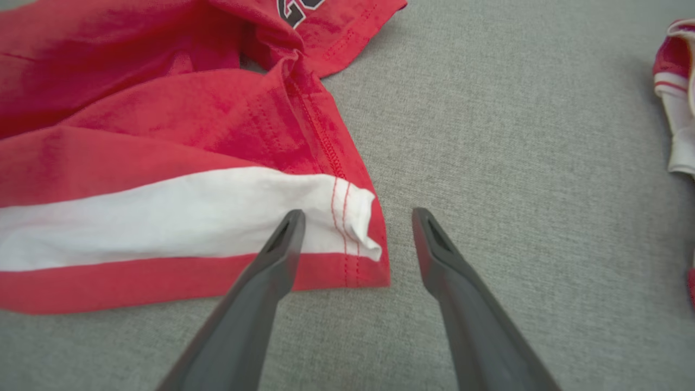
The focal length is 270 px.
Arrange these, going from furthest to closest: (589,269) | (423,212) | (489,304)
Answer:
1. (589,269)
2. (423,212)
3. (489,304)

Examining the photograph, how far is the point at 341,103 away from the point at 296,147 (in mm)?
49

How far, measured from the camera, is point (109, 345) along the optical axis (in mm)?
114

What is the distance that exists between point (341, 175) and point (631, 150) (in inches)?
6.69

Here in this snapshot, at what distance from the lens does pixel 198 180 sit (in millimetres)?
106

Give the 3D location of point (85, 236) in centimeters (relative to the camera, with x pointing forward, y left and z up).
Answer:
(10.5, 10.6, -1.7)

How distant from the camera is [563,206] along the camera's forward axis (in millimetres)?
134

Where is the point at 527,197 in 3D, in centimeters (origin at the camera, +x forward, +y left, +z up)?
(13.5, -9.2, -0.1)

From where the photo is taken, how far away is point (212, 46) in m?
0.140

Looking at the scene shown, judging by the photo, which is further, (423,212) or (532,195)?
(532,195)

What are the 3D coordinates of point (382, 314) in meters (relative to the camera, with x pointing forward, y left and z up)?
(0.115, -0.015, -0.051)

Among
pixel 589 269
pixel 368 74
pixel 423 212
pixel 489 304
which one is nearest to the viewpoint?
pixel 489 304

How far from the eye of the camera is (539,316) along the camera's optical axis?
0.375ft

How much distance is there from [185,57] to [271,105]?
0.064 metres

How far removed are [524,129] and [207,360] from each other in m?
0.179

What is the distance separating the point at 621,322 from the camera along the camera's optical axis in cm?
11.3

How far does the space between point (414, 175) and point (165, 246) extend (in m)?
0.115

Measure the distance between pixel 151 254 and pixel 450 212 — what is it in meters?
0.131

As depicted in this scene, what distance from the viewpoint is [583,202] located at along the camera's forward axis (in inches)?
5.30

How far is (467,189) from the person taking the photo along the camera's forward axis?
5.38 inches

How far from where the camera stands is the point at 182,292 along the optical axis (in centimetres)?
10.8

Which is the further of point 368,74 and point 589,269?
point 368,74

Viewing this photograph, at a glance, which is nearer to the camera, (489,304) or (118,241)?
(489,304)
